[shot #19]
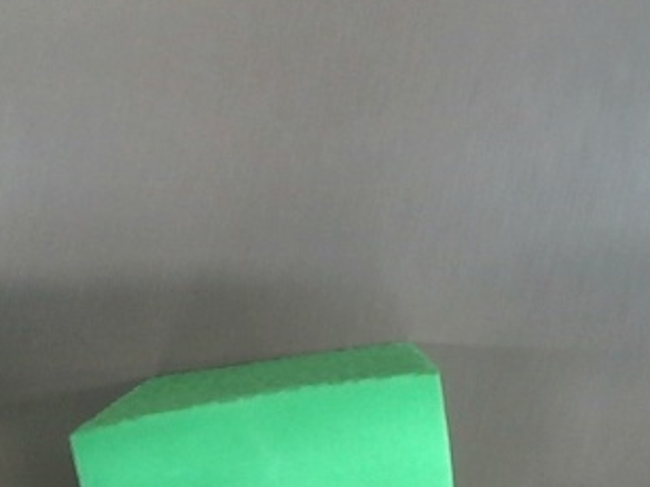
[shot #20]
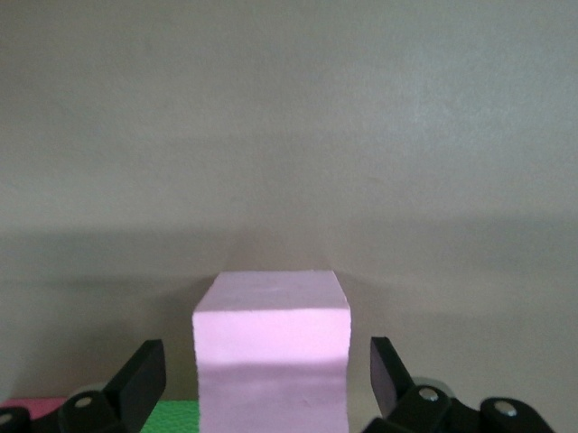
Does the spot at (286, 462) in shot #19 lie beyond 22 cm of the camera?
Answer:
No.
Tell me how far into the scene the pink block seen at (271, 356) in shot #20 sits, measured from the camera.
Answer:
Approx. 12.9 cm.
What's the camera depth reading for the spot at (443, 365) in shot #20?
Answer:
Approx. 19.9 cm.
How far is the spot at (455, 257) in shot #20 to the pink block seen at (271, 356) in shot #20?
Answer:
Approx. 12.0 cm.
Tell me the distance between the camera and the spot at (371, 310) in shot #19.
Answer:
Approx. 18.9 cm.
